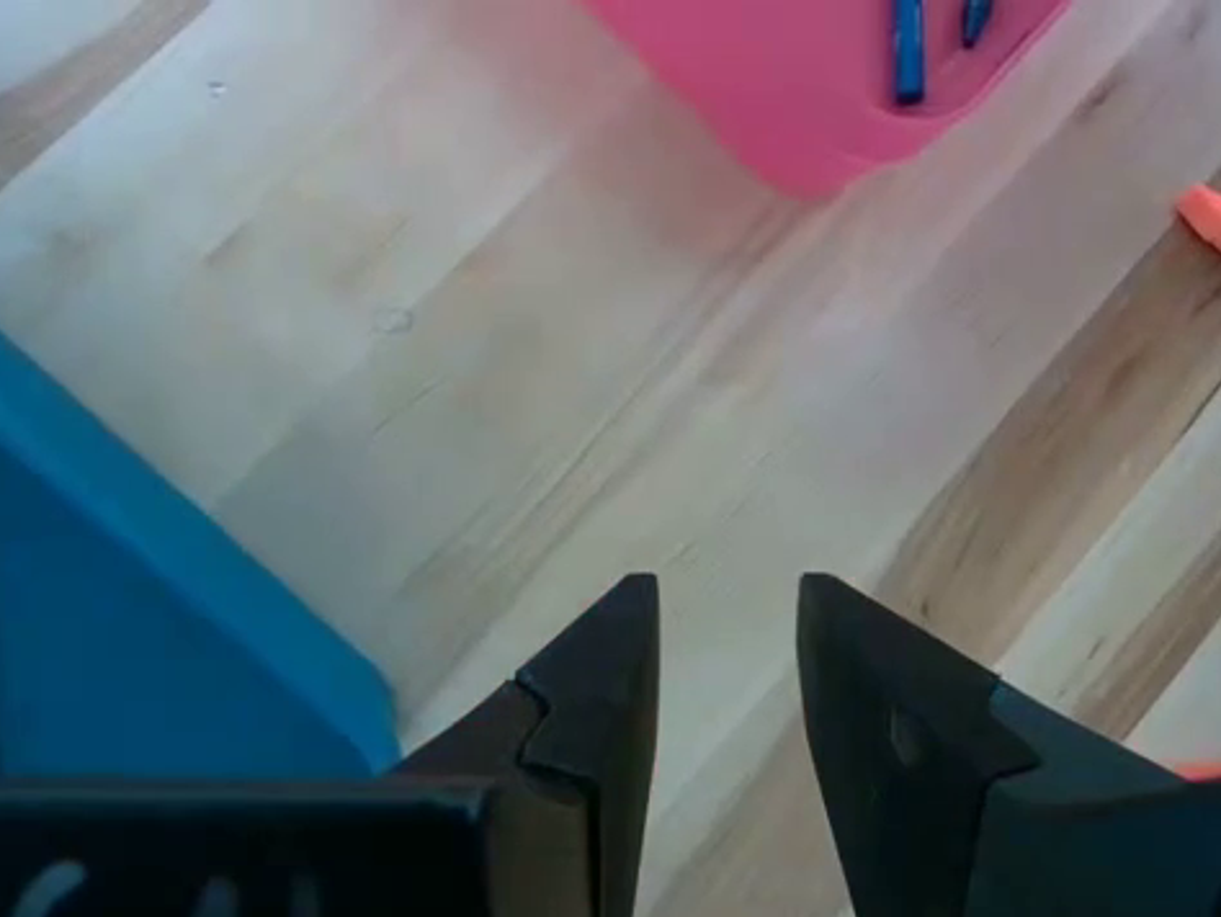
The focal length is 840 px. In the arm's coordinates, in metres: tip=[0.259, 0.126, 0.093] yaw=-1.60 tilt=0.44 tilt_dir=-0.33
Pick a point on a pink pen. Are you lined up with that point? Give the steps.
Pink pen: pixel (1211, 215)
Going straight down, the gripper lands at: (648, 574)
Gap right in the picture ≈ 0.162 m
Gap up in the picture ≈ 0.101 m
Picture right, in the arm's axes = (cos(yaw), sin(yaw)) = (cos(-1.60), sin(-1.60)) = (-0.029, -1.000)
Picture up, in the arm's axes = (-sin(yaw), cos(yaw)) = (1.000, -0.029)
Move = gap right * picture right + gap up * picture up = 0.162 * (-0.029, -1.000) + 0.101 * (1.000, -0.029) = (0.096, -0.165) m
Goal = tip + move = (0.259, 0.126) + (0.096, -0.165) = (0.355, -0.039) m
Distance to move = sqrt(0.096^2 + (-0.165)^2) = 0.191 m
Lined up (within 0.02 m)? 0.191 >= 0.02, so no
